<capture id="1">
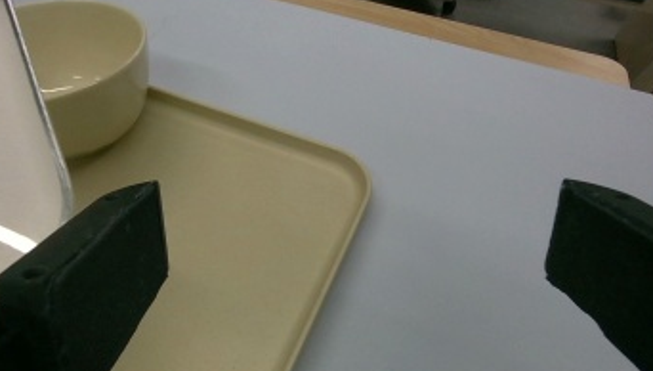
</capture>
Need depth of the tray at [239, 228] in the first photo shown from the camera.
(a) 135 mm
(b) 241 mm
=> (b) 241 mm
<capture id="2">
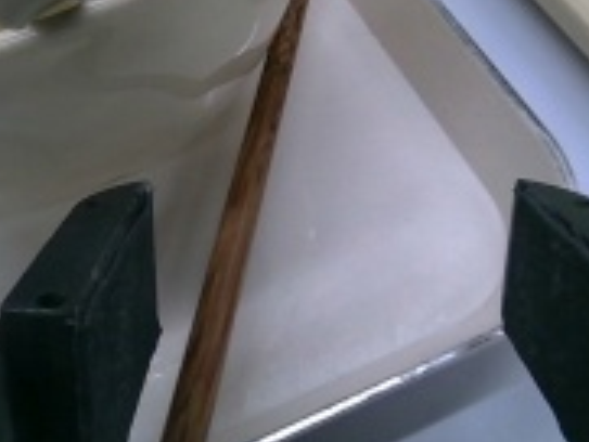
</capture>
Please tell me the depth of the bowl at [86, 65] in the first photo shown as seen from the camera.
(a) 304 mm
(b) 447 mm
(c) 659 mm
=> (a) 304 mm
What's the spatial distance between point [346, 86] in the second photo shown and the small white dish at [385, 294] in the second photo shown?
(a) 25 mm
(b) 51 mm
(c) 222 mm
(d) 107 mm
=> (b) 51 mm
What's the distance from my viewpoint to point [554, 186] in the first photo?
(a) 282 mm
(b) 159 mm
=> (a) 282 mm
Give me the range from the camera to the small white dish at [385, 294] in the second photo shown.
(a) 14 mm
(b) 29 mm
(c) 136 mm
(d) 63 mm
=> (c) 136 mm
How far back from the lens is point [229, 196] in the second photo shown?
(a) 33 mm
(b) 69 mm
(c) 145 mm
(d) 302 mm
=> (c) 145 mm
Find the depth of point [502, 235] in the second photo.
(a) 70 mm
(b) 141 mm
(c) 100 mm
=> (b) 141 mm
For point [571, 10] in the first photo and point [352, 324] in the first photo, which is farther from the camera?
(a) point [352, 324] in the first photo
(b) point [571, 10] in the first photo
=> (b) point [571, 10] in the first photo
